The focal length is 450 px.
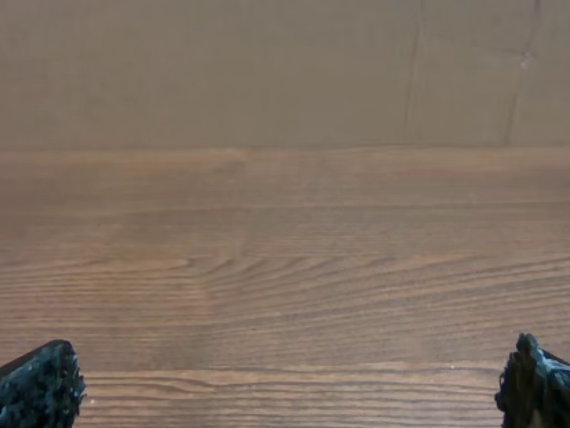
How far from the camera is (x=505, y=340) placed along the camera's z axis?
1.030 ft

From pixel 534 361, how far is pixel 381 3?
516 millimetres

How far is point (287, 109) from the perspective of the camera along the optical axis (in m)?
0.58

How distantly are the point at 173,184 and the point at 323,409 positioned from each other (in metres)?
0.33

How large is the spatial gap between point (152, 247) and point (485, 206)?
1.121 ft

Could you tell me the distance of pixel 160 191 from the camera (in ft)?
1.69

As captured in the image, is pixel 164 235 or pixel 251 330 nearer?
pixel 251 330

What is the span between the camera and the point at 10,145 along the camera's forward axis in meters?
0.61

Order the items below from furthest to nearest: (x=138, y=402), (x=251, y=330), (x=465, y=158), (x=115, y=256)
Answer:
(x=465, y=158) > (x=115, y=256) > (x=251, y=330) > (x=138, y=402)

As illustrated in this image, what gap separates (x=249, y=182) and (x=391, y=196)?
16.3cm

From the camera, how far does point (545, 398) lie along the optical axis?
0.271 ft

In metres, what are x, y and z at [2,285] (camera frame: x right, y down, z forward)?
(-0.236, 0.059, 0.380)

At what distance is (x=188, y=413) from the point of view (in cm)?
27.2

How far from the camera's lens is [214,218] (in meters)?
0.46

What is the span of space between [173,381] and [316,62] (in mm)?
410

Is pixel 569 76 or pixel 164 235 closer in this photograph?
pixel 164 235

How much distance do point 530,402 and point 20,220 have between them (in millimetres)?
498

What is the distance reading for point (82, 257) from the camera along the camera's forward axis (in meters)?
0.41

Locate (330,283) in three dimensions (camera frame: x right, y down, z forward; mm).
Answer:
(38, 57, 370)

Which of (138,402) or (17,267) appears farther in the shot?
(17,267)

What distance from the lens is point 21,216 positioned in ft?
1.55

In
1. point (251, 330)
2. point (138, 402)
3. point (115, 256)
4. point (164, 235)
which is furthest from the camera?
point (164, 235)

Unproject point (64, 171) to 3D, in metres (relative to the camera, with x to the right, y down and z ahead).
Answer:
(-0.272, -0.052, 0.561)
